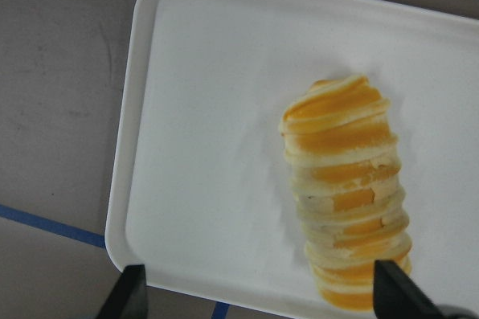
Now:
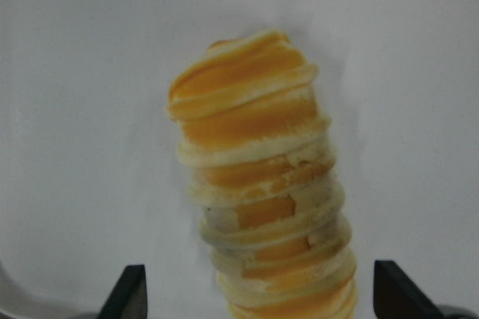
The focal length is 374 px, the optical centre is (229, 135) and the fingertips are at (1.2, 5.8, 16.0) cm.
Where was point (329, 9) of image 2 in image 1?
[394, 59]
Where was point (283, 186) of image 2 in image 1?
[368, 181]
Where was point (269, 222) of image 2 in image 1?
[356, 207]
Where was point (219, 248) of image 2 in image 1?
[314, 226]
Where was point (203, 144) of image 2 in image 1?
[312, 151]
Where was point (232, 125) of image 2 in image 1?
[335, 139]
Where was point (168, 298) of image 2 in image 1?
[257, 270]
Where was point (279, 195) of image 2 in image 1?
[364, 188]
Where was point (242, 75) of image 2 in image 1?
[342, 105]
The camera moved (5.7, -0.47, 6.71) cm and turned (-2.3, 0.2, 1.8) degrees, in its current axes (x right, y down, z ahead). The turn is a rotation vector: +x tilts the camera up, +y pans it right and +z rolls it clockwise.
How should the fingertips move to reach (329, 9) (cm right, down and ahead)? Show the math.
Match in image 1: (394, 59)
Lens distortion: small
Corrected for the turn = (394, 59) rotated by (2.3, -0.2, -1.8) degrees = (391, 38)
Shift in x = 391 - 329 = 62 px
Pixels from centre = 391 - 229 = 162 px
Depth = (focal length * move right - pixels from centre * move ahead) / shift = (374 * 5.7 - 162 * 6.71) / 62 = (2131.8 - 1087.02) / 62 = 1044.78 / 62 = 16.9 cm
Right of the camera = (x - centre x) * depth / focal length = (329 - 229) * 16.9 / 374 = 4.5 cm
Down from the camera = (y - centre y) * depth / focal length = (9 - 135) * 16.9 / 374 = -5.7 cm
From the fingertips = (right, down, depth) - fingertips = (4.5, -5.7, 16.9) - (1.2, 5.8, 16.0) = (3.3, -11.5, 0.9) cm
Between the fingers? no
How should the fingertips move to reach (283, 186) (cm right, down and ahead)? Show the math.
Match in image 1: (368, 181)
Lens distortion: small
Corrected for the turn = (368, 181) rotated by (2.3, -0.2, -1.8) degrees = (367, 161)
Shift in x = 367 - 283 = 84 px
Pixels from centre = 367 - 229 = 138 px
Depth = (focal length * move right - pixels from centre * move ahead) / shift = (374 * 5.7 - 138 * 6.71) / 84 = (2131.8 - 925.98) / 84 = 1205.82 / 84 = 14.4 cm
Right of the camera = (x - centre x) * depth / focal length = (283 - 229) * 14.4 / 374 = 2.1 cm
Down from the camera = (y - centre y) * depth / focal length = (186 - 135) * 14.4 / 374 = 2.0 cm
From the fingertips = (right, down, depth) - fingertips = (2.1, 2.0, 14.4) - (1.2, 5.8, 16.0) = (0.9, -3.8, -1.6) cm
Between the fingers? no
